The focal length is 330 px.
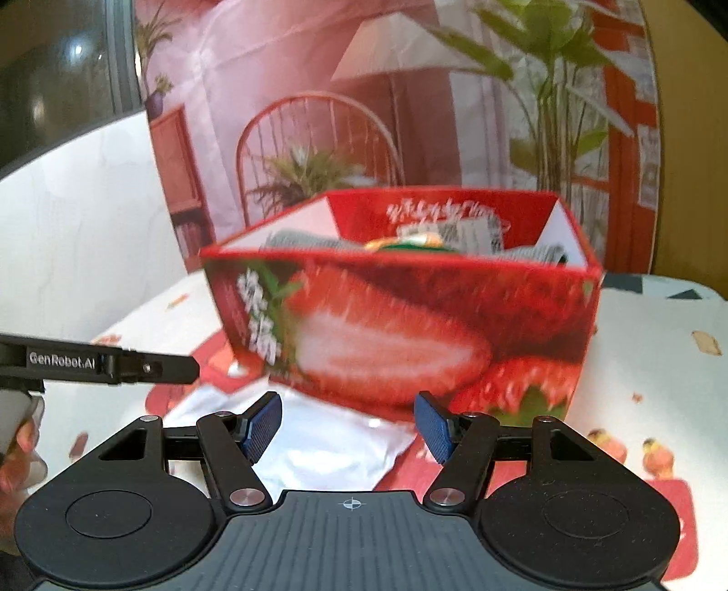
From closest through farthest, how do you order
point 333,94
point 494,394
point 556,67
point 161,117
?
1. point 494,394
2. point 556,67
3. point 333,94
4. point 161,117

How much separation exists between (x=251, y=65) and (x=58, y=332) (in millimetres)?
1144

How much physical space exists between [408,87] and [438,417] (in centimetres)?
61.3

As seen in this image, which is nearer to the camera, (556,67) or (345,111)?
(556,67)

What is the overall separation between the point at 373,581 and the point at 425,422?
0.079 m

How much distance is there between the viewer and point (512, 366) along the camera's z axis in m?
0.191

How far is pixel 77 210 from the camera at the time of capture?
883mm

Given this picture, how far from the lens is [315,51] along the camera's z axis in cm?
52.8

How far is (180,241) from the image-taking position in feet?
3.226

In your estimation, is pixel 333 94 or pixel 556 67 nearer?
pixel 556 67

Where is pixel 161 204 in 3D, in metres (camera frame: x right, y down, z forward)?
(-0.676, -0.409, 1.058)

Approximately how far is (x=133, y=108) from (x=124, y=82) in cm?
14.3

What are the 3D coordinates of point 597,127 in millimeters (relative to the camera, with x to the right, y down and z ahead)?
(427, -323, 392)

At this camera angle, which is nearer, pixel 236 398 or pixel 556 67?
pixel 236 398

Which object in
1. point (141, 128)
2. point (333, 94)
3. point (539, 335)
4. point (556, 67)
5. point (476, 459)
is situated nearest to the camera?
point (476, 459)

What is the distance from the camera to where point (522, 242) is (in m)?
0.353

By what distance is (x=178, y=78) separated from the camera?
669 millimetres

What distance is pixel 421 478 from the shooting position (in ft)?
0.672

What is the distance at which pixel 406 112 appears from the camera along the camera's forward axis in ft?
1.770

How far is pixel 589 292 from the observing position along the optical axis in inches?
5.68

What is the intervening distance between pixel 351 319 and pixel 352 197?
0.256 metres

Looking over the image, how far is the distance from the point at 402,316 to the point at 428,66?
52.8 cm

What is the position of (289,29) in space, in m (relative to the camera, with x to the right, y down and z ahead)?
(-0.122, -0.604, 0.513)
